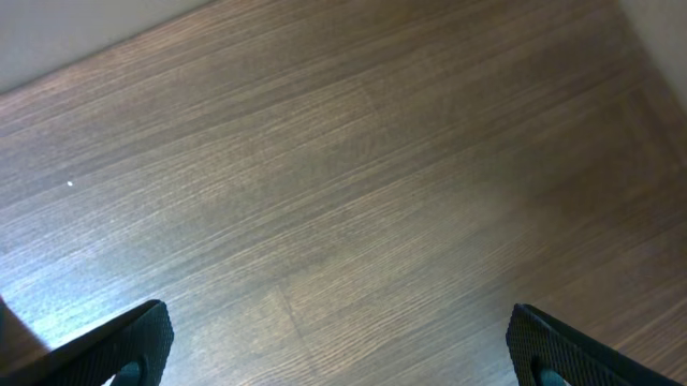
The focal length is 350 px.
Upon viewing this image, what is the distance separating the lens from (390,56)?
0.375 metres

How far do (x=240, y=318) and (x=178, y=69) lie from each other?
258 mm

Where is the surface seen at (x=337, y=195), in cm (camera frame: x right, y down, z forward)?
(-0.3, 0.4, 35.3)

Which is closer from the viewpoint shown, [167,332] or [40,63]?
[167,332]

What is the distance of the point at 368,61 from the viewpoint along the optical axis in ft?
1.220

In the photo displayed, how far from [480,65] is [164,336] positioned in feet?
1.300

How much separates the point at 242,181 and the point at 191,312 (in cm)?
13.3

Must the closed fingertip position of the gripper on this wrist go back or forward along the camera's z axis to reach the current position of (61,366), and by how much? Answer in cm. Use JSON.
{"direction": "back", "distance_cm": 3.5}

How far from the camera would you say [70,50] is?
0.330 meters

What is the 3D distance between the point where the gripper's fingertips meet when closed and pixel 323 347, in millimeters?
268

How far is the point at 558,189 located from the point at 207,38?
407 millimetres

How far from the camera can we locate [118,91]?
34.6 centimetres

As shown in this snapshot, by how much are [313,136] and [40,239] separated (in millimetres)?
277

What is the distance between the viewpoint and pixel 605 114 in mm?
390

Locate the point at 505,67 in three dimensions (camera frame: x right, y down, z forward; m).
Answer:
(0.184, -0.139, 0.386)

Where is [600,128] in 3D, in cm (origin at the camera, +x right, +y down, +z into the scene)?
(29.3, -7.2, 38.8)

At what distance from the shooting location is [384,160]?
1.186 feet

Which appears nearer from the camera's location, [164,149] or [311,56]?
[164,149]

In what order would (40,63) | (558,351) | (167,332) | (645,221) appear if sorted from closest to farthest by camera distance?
1. (558,351)
2. (167,332)
3. (40,63)
4. (645,221)

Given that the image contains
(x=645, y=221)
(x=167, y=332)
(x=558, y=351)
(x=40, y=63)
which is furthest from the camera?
(x=645, y=221)

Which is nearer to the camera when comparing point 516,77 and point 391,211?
point 391,211

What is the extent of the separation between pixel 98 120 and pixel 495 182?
0.410 meters

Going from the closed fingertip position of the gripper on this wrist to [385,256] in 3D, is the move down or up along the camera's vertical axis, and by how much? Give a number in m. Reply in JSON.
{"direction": "down", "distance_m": 0.031}

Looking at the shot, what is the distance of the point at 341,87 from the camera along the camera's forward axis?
0.366 metres

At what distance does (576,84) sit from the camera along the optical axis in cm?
39.1

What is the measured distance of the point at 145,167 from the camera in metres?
0.340

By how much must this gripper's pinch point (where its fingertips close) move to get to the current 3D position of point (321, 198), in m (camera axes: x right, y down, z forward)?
(-0.019, -0.028, 0.257)
